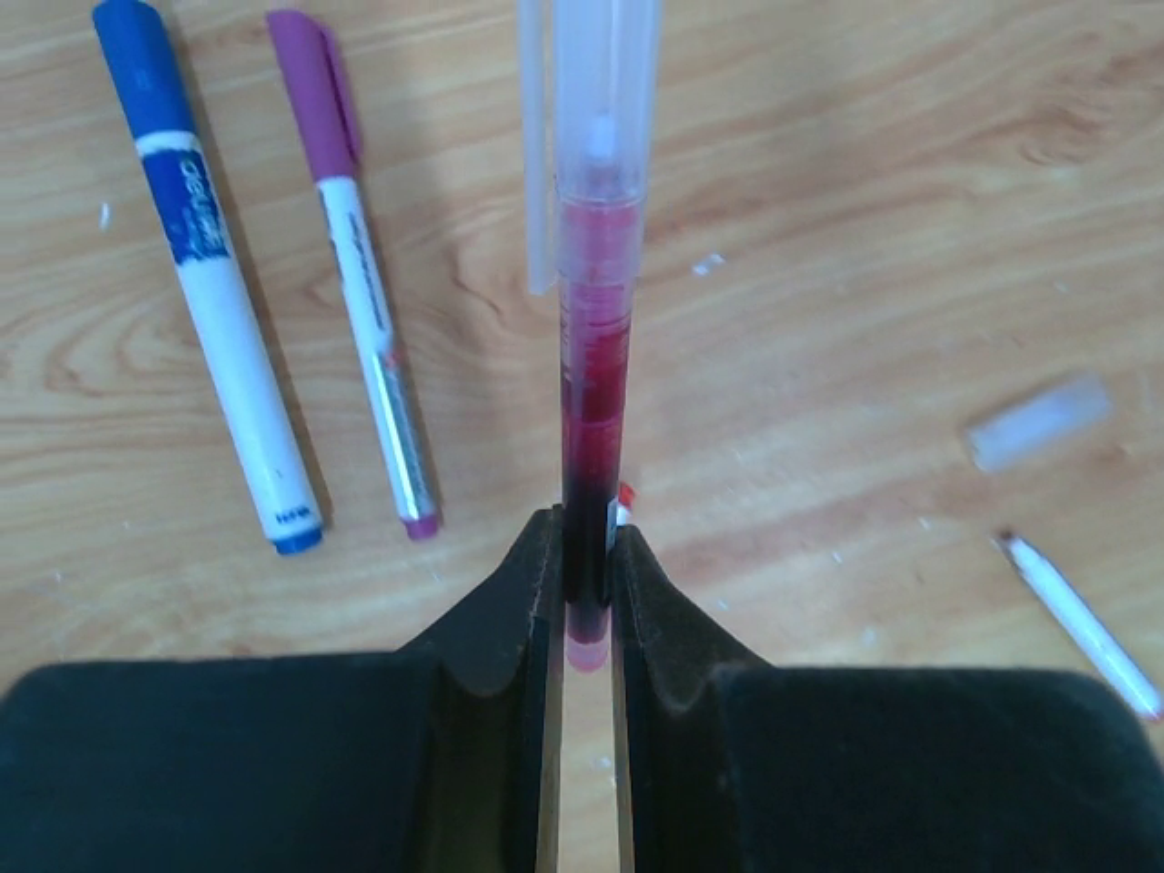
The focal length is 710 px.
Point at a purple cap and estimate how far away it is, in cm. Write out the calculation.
Position in the image: (313, 77)
Opposite edges: (289, 101), (347, 83)
Size in the image = sqrt((347 - 289)^2 + (101 - 83)^2) = 61 px
True size ≈ 1.6 cm
Distance from the camera = focal length * true size / size in the image = 710 * 1.6 / 61 = 18.6 cm
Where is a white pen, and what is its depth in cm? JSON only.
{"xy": [1048, 582], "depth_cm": 22.0}
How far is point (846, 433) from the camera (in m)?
0.214
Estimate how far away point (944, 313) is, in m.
0.210
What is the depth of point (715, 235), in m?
0.202
